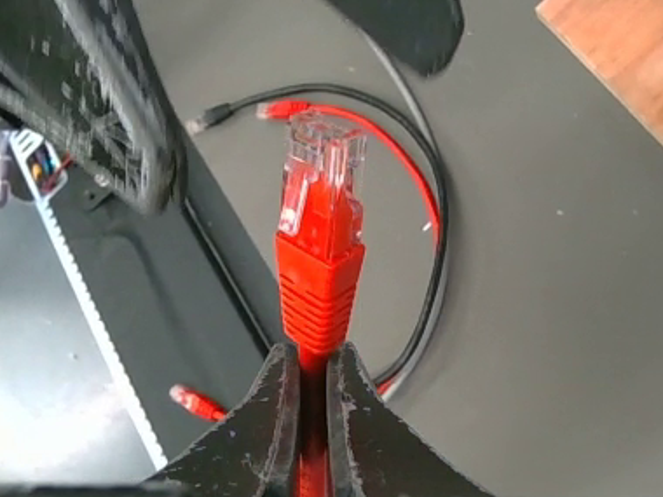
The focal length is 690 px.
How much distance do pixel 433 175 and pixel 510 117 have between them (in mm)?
65

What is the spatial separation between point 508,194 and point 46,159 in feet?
1.443

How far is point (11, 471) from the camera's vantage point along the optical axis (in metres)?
0.607

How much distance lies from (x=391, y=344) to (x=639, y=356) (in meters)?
0.161

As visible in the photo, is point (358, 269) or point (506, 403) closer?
point (358, 269)

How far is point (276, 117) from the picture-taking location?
0.550m

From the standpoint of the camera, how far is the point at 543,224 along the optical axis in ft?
1.477

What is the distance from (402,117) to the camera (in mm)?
502

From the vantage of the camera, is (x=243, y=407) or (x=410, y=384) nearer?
(x=243, y=407)

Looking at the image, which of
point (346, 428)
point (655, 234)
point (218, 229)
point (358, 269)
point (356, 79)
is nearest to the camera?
point (346, 428)

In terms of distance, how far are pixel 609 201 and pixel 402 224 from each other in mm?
140

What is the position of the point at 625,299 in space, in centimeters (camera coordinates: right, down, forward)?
(18.2, 3.1, 42.1)

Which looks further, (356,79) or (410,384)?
(356,79)

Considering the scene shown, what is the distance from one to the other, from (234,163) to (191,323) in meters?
0.136

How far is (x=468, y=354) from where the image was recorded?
0.457 meters

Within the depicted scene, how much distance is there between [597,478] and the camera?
41.0cm

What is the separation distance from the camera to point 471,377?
1.489ft

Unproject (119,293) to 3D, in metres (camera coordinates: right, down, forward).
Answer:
(-0.182, 0.039, 0.588)

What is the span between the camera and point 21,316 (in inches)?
24.93

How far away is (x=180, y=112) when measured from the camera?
0.600m

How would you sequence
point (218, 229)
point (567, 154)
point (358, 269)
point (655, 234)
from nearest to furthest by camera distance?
point (358, 269) → point (655, 234) → point (567, 154) → point (218, 229)

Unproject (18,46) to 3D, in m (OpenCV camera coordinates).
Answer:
(-0.044, -0.029, 0.097)

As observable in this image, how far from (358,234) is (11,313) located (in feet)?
2.014
